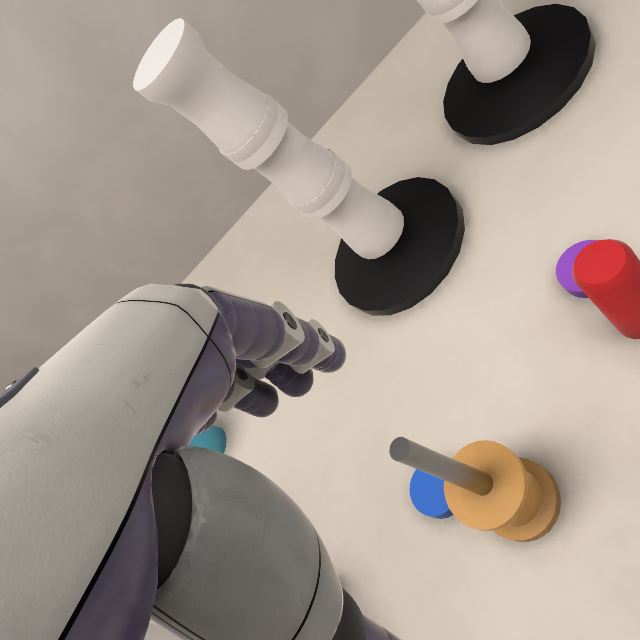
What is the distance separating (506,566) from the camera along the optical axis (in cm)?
48.5

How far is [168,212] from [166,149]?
0.216 metres

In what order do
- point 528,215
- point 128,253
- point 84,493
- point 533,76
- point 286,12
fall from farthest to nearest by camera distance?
1. point 128,253
2. point 286,12
3. point 533,76
4. point 528,215
5. point 84,493

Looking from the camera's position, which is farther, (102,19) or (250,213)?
(102,19)

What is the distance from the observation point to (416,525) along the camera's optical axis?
555mm

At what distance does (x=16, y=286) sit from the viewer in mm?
1899

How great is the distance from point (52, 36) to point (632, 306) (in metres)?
1.544

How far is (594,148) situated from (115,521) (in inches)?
24.42

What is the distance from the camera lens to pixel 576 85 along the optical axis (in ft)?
2.041

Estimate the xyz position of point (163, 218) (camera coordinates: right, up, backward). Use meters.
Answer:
(-0.507, 0.329, -1.904)

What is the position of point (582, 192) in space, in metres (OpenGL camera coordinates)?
(0.257, 0.125, -0.575)

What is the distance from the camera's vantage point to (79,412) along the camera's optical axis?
0.090m

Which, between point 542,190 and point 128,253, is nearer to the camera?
point 542,190

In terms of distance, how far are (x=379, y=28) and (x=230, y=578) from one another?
1865 mm

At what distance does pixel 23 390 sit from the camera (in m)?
0.100

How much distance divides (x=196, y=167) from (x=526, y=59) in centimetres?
132.4

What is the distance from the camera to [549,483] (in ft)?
1.566

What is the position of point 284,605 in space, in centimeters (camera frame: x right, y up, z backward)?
(-0.6, -4.8, -10.0)

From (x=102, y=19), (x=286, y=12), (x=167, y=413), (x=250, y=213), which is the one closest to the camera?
(x=167, y=413)

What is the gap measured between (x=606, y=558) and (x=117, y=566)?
0.459 m

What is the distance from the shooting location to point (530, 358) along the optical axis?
54.3cm

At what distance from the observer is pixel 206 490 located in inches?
3.75

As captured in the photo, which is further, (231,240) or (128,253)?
(128,253)
